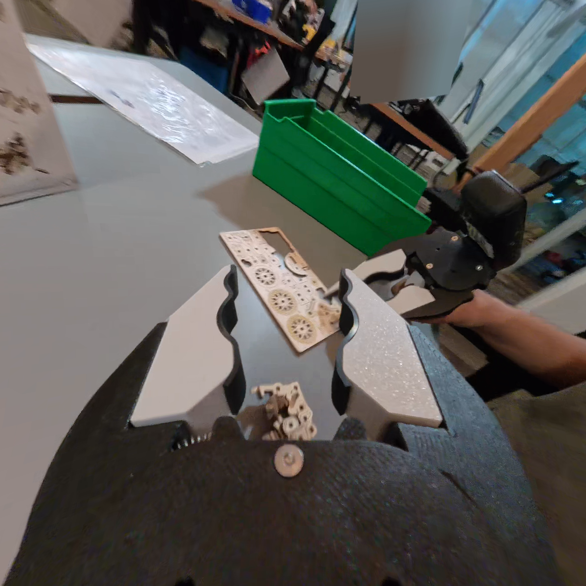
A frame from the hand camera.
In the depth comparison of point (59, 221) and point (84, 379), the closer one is point (84, 379).
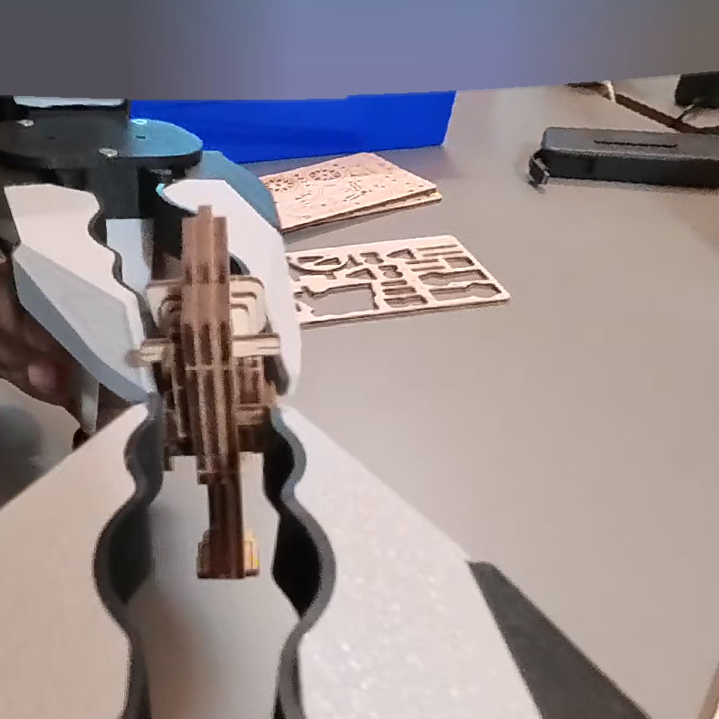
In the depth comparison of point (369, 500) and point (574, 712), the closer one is point (574, 712).
